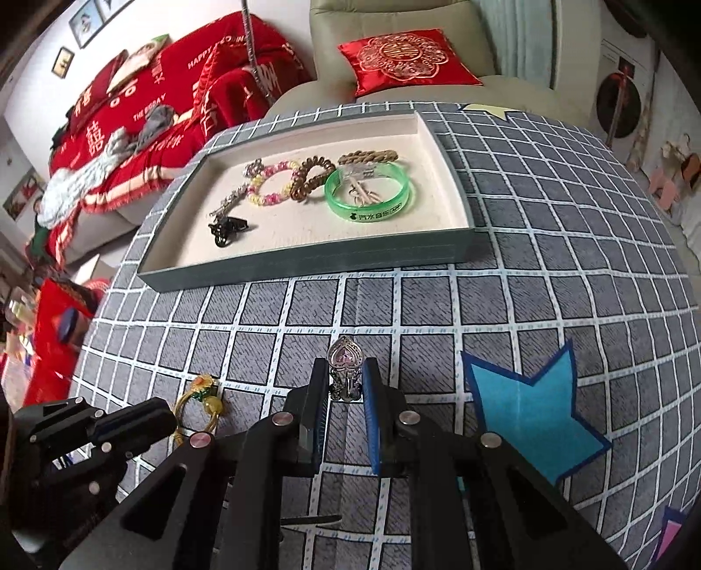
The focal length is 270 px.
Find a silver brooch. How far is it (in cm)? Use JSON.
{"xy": [344, 357], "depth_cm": 12.9}
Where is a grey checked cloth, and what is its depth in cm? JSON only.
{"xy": [563, 278], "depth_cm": 15.7}
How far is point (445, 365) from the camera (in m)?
0.15
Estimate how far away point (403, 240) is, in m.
0.16
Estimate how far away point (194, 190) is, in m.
0.29
